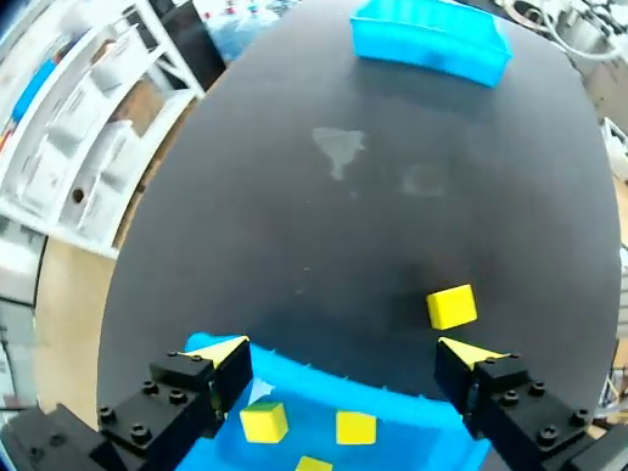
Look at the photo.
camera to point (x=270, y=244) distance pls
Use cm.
24.8 cm.
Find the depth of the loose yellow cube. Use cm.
17.2 cm.
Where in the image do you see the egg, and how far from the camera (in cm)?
I don't see the egg anywhere in the frame.
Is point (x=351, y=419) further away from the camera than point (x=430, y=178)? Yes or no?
No.
